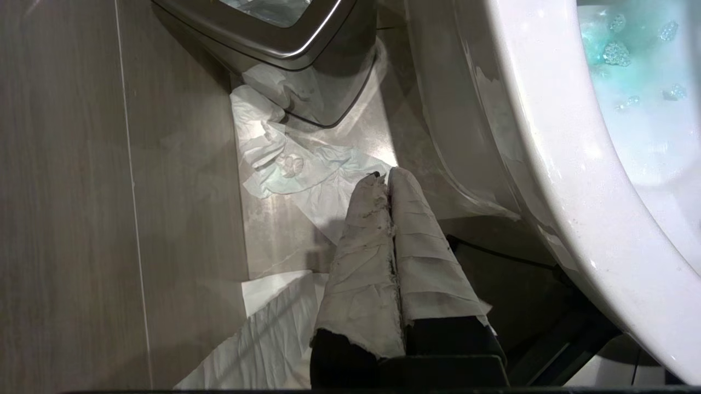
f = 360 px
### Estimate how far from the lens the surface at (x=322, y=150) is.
The distance from the camera to the surface at (x=322, y=150) is 63.8 centimetres.

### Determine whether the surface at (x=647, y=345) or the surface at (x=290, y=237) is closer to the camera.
Of the surface at (x=647, y=345) and the surface at (x=290, y=237), nearest the camera position is the surface at (x=647, y=345).

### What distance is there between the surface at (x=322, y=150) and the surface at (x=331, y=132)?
In the real scene, the surface at (x=322, y=150) and the surface at (x=331, y=132) are separated by 4.0 centimetres, point to point.

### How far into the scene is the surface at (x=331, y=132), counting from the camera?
The distance between the lens and the surface at (x=331, y=132) is 65.0 centimetres.

